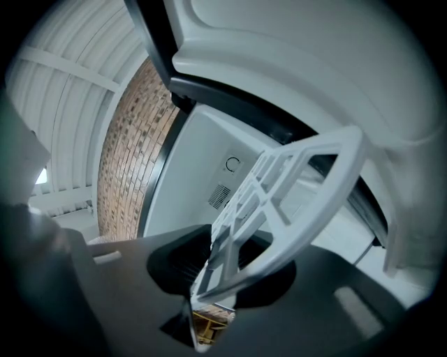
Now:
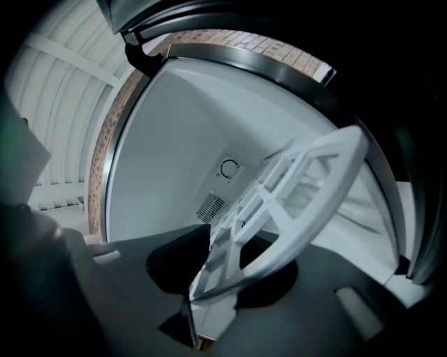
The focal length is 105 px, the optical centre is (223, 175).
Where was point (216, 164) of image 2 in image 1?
[222, 161]
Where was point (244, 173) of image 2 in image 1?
[245, 167]
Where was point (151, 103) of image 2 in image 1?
[190, 129]
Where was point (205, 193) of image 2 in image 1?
[215, 184]
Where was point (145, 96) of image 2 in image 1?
[186, 125]
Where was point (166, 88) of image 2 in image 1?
[198, 120]
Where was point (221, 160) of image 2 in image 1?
[226, 158]
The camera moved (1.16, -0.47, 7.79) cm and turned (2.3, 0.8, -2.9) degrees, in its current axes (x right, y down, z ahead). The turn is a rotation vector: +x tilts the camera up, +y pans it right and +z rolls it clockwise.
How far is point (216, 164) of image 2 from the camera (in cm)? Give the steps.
Same point in image 1: (222, 161)
Lens distortion: small
With the camera's turn undone = (222, 161) rotated by (-2.3, -0.8, 2.9) degrees = (221, 165)
Parallax in x = 221 - 216 = 5 px, too small to triangulate
Depth ≈ 26.0 cm
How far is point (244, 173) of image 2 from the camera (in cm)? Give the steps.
Same point in image 1: (245, 167)
Lens distortion: small
With the camera's turn undone = (245, 167) rotated by (-2.3, -0.8, 2.9) degrees = (244, 172)
Parallax in y = 172 - 173 = -1 px, too small to triangulate
Depth ≈ 25.0 cm
